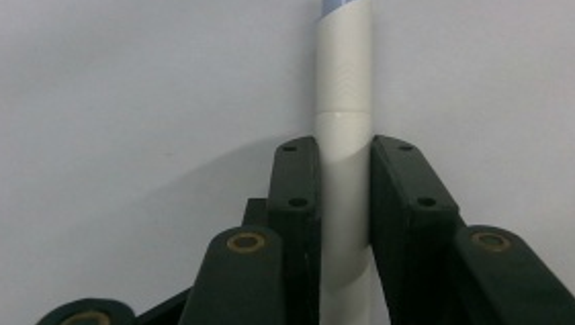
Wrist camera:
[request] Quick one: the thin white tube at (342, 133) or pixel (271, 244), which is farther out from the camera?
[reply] thin white tube at (342, 133)
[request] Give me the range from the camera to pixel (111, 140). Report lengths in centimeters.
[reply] 11.4
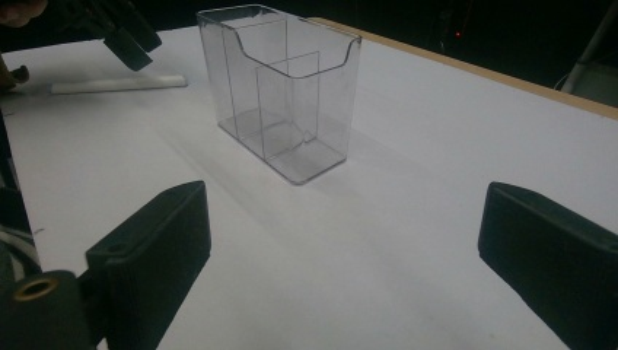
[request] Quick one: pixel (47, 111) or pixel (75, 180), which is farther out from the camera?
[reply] pixel (47, 111)
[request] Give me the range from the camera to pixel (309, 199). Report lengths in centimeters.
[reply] 23.5
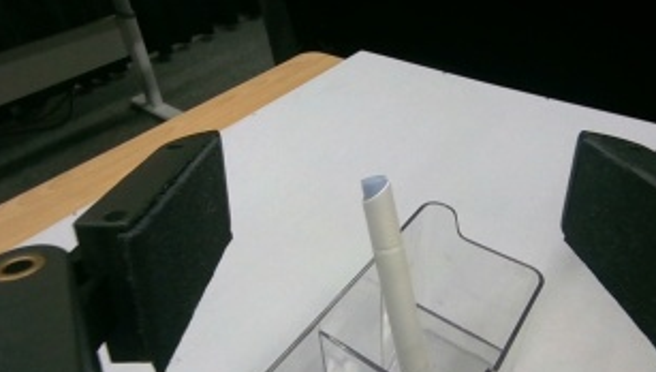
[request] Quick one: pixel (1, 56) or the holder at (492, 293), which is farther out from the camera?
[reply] pixel (1, 56)
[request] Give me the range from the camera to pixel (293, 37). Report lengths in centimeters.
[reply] 157.6
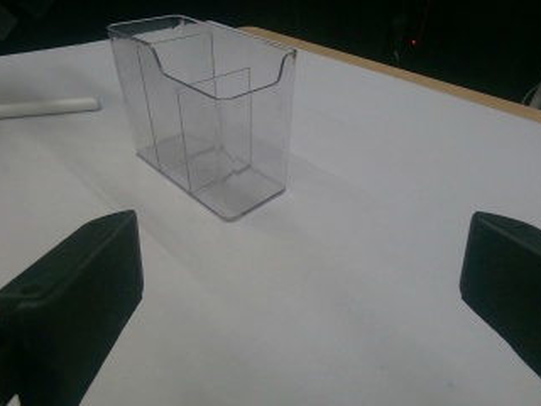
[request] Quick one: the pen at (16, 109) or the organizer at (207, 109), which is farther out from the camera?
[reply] pen
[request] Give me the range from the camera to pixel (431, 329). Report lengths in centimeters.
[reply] 18.9
